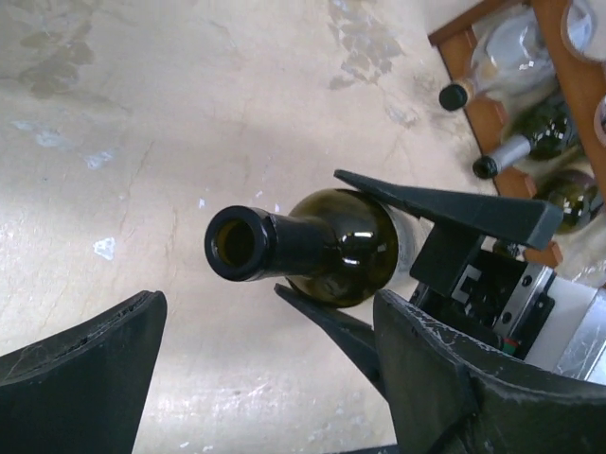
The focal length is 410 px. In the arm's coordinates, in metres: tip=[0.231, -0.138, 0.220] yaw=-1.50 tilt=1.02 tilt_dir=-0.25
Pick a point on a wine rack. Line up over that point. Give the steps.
Wine rack: pixel (582, 73)
Going straight down, the gripper lands at: (163, 285)
Error right in the picture: about 0.354 m
Error up in the picture: about 0.201 m
Picture right, in the arm's axes = (cos(yaw), sin(yaw)) = (cos(-1.50), sin(-1.50)) = (0.071, -0.997)
Picture up, in the arm's axes = (-sin(yaw), cos(yaw)) = (0.997, 0.071)
Move = error right * picture right + error up * picture up = 0.354 * (0.071, -0.997) + 0.201 * (0.997, 0.071) = (0.226, -0.339) m
Goal = tip + move = (0.231, -0.138) + (0.226, -0.339) = (0.457, -0.477) m
Length of the move = sqrt(0.226^2 + (-0.339)^2) = 0.407 m
Already lined up (within 0.02 m)? 0.407 >= 0.02, so no
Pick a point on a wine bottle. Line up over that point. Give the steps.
Wine bottle: pixel (340, 246)
Going straight down, the gripper lands at: (163, 285)
Error right in the picture: about 0.061 m
Error up in the picture: about 0.025 m
Picture right, in the arm's axes = (cos(yaw), sin(yaw)) = (cos(-1.50), sin(-1.50)) = (0.071, -0.997)
Picture up, in the arm's axes = (-sin(yaw), cos(yaw)) = (0.997, 0.071)
Move = error right * picture right + error up * picture up = 0.061 * (0.071, -0.997) + 0.025 * (0.997, 0.071) = (0.029, -0.059) m
Goal = tip + move = (0.231, -0.138) + (0.029, -0.059) = (0.260, -0.197) m
Length of the move = sqrt(0.029^2 + (-0.059)^2) = 0.066 m
Already lined up (within 0.02 m)? 0.066 >= 0.02, so no
